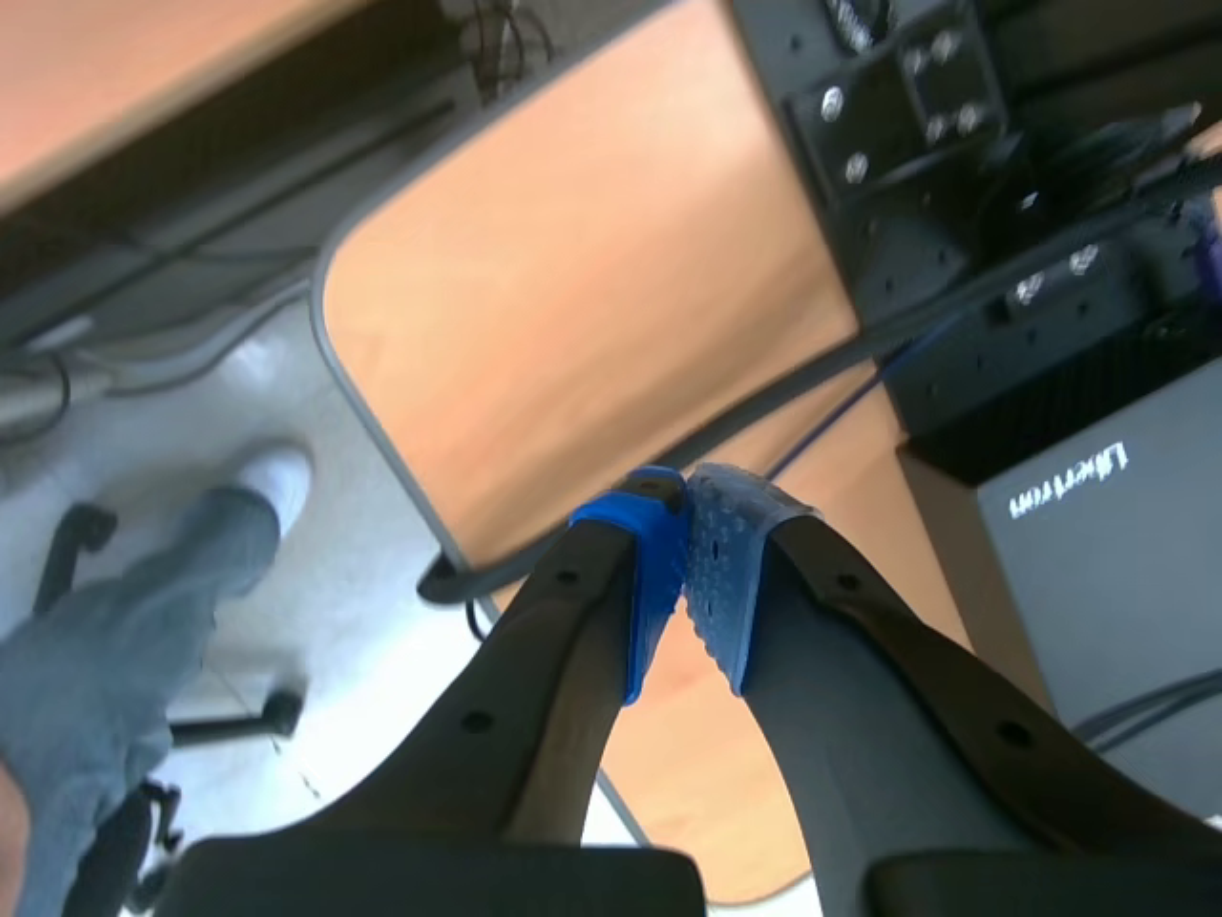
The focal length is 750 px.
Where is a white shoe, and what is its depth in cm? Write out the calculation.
Pixel: (277, 472)
Endpoints: (258, 453), (303, 505)
Size in pixels = √((303 - 258)² + (505 - 453)²) = 69 px
True size ≈ 9.5 cm
Depth = focal length × true size / size in pixels = 750 × 9.5 / 69 = 103.3 cm
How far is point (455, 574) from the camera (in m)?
0.396
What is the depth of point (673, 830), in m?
0.454
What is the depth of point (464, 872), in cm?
4.5
